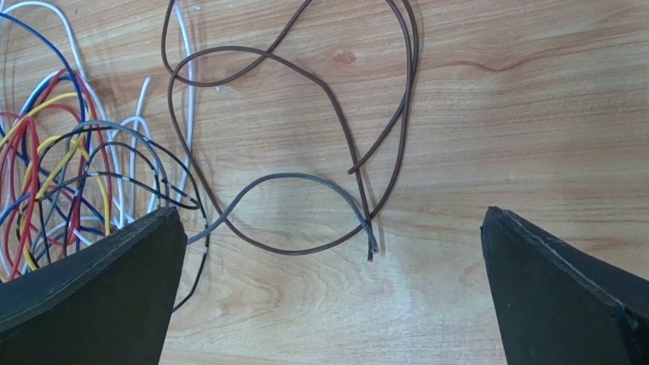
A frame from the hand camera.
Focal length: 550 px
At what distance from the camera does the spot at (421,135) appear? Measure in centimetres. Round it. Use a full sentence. In camera coordinates, the spot at (421,135) has a depth of 20 cm.
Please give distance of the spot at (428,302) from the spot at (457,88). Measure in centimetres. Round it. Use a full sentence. The spot at (428,302) and the spot at (457,88) are 8 cm apart.
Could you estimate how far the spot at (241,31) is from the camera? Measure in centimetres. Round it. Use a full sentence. In this image, the depth of the spot at (241,31) is roughly 24 cm.
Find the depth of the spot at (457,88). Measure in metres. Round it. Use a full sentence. Measured from the camera, the spot at (457,88) is 0.19 m away.
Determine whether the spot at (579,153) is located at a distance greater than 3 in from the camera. yes
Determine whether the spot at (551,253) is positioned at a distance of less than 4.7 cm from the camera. no
